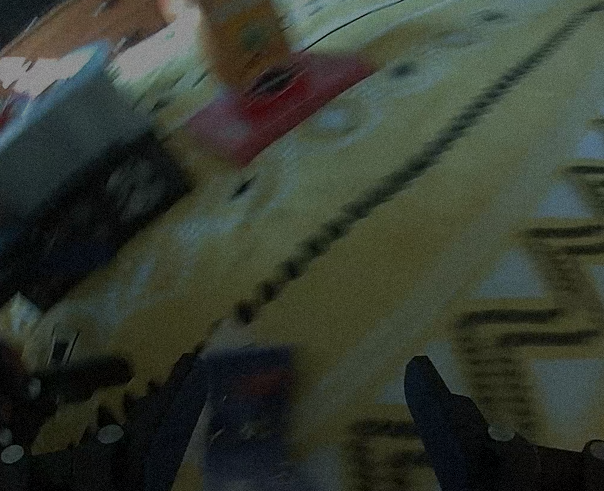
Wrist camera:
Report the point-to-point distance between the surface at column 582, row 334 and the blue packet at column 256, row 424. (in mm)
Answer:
Approx. 169 mm.
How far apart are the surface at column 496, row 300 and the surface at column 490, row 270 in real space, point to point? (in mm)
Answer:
Approx. 19 mm.
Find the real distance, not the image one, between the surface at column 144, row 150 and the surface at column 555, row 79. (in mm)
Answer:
Approx. 385 mm.
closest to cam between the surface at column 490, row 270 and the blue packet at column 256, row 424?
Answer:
The blue packet at column 256, row 424.
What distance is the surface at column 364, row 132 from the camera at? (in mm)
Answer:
Approx. 291 mm.
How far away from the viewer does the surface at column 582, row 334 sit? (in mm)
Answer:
Approx. 143 mm.
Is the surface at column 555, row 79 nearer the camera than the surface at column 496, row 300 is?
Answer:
No.
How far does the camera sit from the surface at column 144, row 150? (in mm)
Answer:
Approx. 269 mm.
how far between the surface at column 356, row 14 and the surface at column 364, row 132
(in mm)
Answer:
Approx. 315 mm.
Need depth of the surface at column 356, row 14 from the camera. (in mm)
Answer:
Approx. 471 mm.
